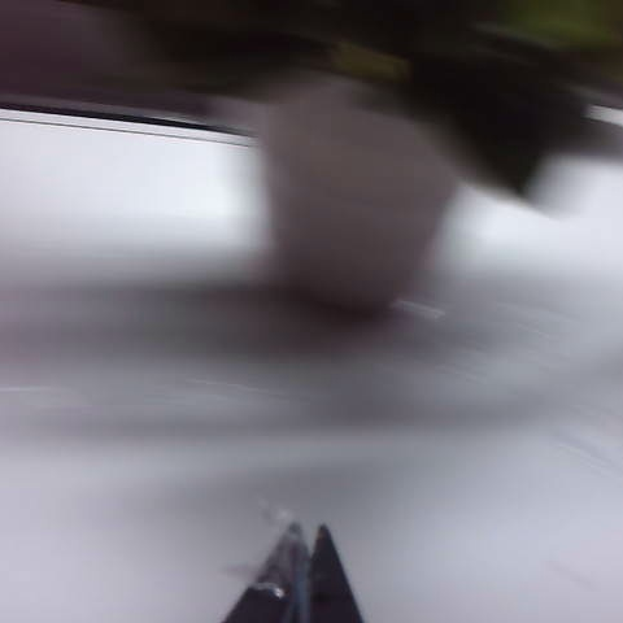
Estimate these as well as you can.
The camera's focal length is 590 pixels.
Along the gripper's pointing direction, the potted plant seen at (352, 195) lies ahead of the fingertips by 8.1 inches.
